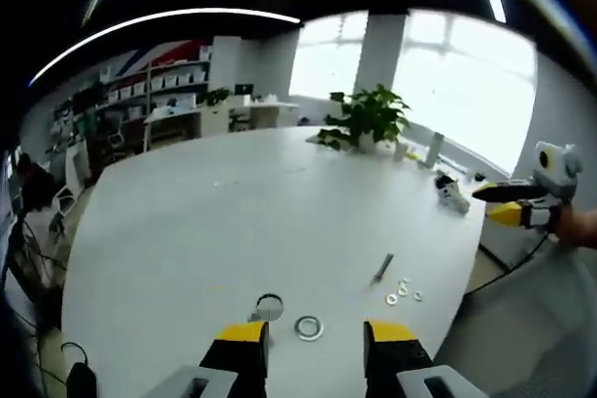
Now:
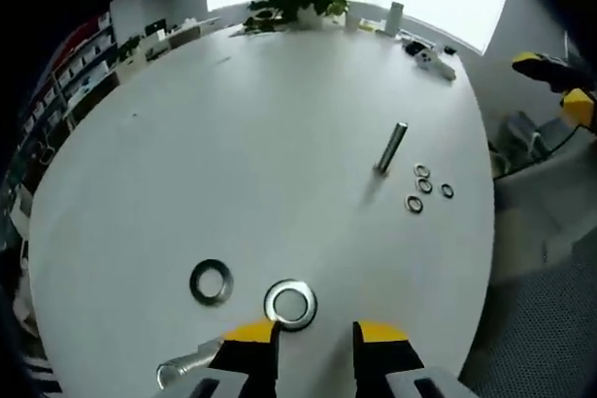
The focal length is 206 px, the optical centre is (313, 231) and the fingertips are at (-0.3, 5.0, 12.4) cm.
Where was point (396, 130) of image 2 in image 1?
[387, 257]
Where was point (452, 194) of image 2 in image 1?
[421, 299]
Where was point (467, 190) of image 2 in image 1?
[435, 299]
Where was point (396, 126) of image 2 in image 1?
[387, 254]
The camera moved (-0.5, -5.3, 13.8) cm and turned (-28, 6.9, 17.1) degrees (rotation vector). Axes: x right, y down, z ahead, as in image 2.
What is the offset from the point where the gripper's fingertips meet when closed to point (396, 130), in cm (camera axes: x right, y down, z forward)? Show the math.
Match in image 1: (387, 257)
Lens distortion: too large to triangulate
Depth by eye ≈ 14.3 cm
Right of the camera ≈ 6.8 cm
Down from the camera ≈ -8.2 cm
From the fingertips = (right, down, depth) − fingertips = (6.8, -8.2, 14.3) − (-0.3, 5.0, 12.4) = (7.1, -13.2, 1.9) cm
Between the fingers? no
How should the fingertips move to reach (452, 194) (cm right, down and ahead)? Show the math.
Match in image 1: (421, 299)
Lens distortion: noticeable, but triangulation still works here
With the camera's turn undone = (421, 299) rotated by (28, -6.9, -17.1) degrees = (390, 167)
Parallax in x = 390 − 452 = -62 px
Pixels from centre = 390 − 313 = 77 px
Depth = (focal length × move right − pixels from centre × move ahead) ÷ parallax = (206 × (-0.5) − 77 × 13.8) ÷ (-62) = (-103 − 1062.6) ÷ (-62) = -1165.6 ÷ (-62) = 18.8 cm
Right of the camera ≈ 15.5 cm
Down from the camera ≈ -4.1 cm
From the fingertips = (right, down, depth) − fingertips = (15.5, -4.1, 18.8) − (-0.3, 5.0, 12.4) = (15.8, -9.1, 6.4) cm
Between the fingers? no
